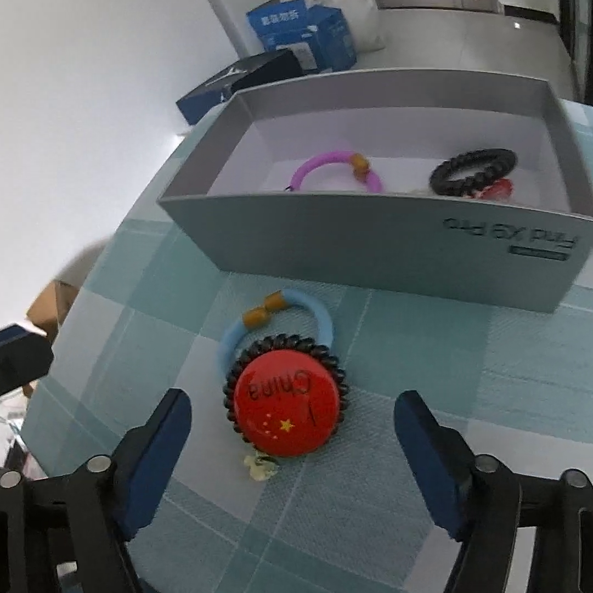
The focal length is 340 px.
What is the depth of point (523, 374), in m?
0.11
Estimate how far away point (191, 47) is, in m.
0.86
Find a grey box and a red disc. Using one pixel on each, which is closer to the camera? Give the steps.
Grey box: at (521, 252), depth ≈ 9.6 cm
Red disc: at (286, 397), depth ≈ 12.6 cm
Comparison: 9.6 < 12.6
Answer: grey box
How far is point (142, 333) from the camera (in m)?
0.20
